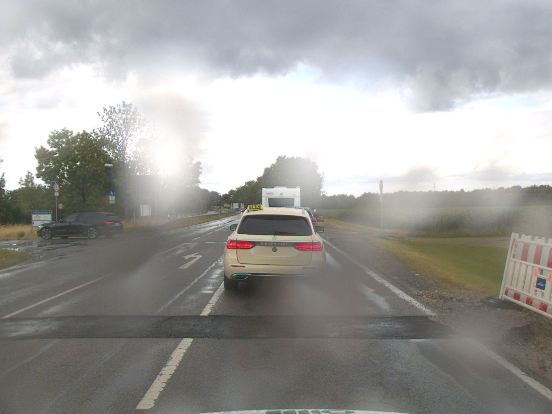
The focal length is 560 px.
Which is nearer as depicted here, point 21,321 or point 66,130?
point 21,321

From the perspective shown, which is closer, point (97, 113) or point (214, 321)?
point (214, 321)

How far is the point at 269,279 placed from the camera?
9086mm

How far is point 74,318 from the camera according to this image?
7.70 metres

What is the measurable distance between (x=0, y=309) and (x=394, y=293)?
6.51m

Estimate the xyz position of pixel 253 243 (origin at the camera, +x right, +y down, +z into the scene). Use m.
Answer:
(-0.37, 0.57, 9.19)

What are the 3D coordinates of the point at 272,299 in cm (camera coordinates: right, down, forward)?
(-6, 145, 914)

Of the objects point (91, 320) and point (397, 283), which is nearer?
point (91, 320)

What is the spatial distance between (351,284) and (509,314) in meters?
3.83

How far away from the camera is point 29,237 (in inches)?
1504

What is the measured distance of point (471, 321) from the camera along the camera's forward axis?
747 centimetres

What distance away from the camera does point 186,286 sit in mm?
10863

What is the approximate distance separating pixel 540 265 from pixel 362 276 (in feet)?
16.2

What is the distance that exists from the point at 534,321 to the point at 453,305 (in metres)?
1.51

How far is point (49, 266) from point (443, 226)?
95.6 ft

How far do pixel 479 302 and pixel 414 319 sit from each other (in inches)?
78.2

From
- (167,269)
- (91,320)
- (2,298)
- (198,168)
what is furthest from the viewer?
(198,168)

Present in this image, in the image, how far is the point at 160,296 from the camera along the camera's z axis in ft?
31.3

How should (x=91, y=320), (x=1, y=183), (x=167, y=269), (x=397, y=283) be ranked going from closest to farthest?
(x=91, y=320), (x=397, y=283), (x=167, y=269), (x=1, y=183)

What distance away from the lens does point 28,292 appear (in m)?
10.6

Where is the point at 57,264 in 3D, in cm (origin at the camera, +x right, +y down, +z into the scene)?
(-638, 160, 1636)

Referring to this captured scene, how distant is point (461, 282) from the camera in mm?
11761

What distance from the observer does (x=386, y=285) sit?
438 inches
